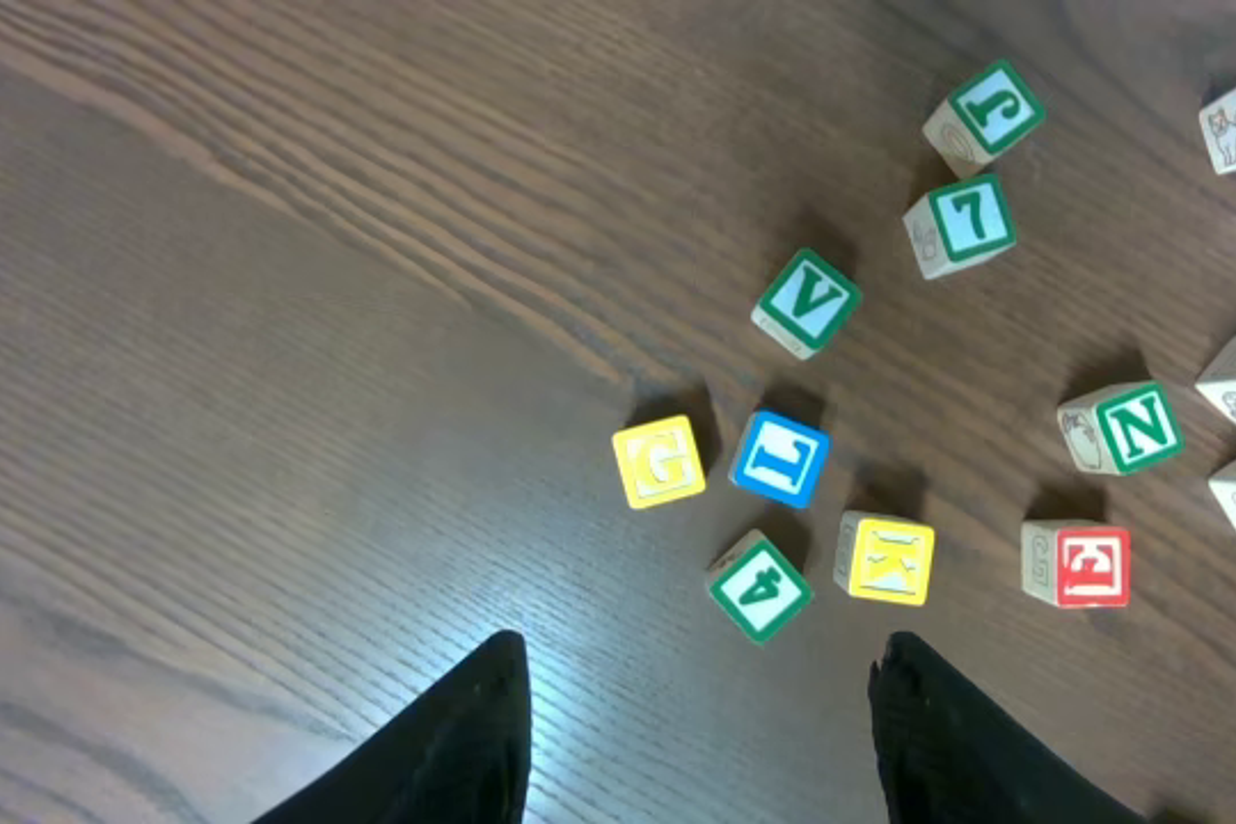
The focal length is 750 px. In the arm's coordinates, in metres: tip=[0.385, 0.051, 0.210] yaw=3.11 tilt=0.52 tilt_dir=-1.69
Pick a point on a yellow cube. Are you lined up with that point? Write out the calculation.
Yellow cube: pixel (658, 458)
Spot straight below the gripper: (667, 523)
Gap right in the picture ≈ -0.004 m
Gap up in the picture ≈ 0.028 m
Picture right, in the arm's axes = (cos(yaw), sin(yaw)) = (cos(3.11), sin(3.11)) = (-1.000, 0.032)
Picture up, in the arm's axes = (-sin(yaw), cos(yaw)) = (-0.032, -1.000)
Move = gap right × picture right + gap up × picture up = -0.004 × (-1.000, 0.032) + 0.028 × (-0.032, -1.000) = (0.003, -0.028) m
Goal = tip + move = (0.385, 0.051) + (0.003, -0.028) = (0.388, 0.023) m
Length of the move = √(0.003² + (-0.028)²) = 0.028 m
Lined up (within 0.02 m)? 0.028 ≥ 0.02, so no
